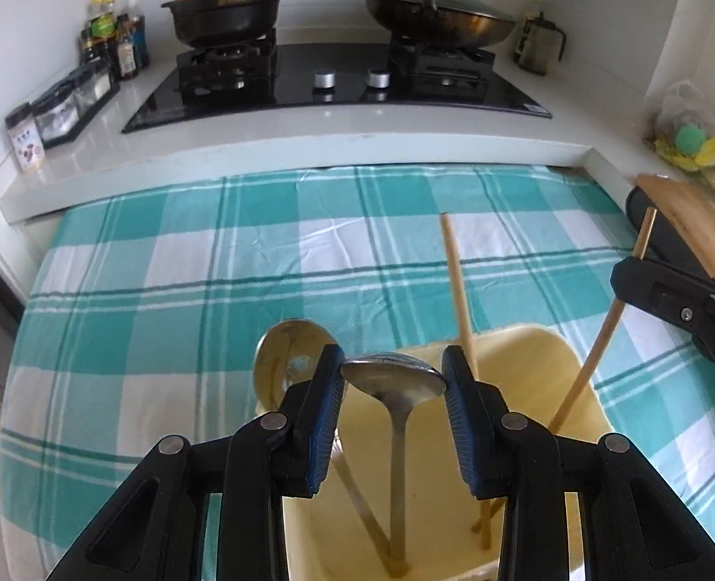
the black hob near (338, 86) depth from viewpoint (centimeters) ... 50.3
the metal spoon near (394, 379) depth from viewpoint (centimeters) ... 11.0
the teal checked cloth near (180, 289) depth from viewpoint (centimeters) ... 32.1
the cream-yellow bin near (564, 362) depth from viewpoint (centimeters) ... 15.9
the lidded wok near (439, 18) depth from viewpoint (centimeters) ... 43.6
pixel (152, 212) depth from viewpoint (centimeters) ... 38.2
